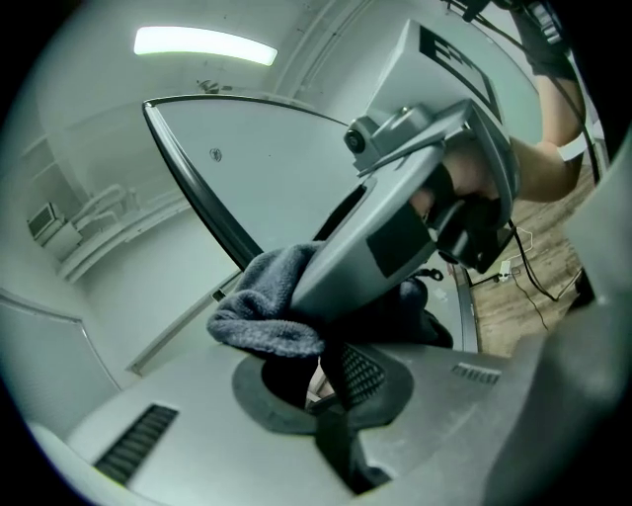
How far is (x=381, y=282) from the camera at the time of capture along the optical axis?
80 mm

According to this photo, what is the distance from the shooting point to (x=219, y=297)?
1.61m

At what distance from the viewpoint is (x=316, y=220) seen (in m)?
0.17

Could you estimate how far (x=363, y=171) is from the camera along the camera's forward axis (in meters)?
0.13

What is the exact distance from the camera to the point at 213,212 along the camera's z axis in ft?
0.37

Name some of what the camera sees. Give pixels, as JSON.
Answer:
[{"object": "cloth", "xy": [266, 310]}]

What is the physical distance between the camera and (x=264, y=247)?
121 millimetres
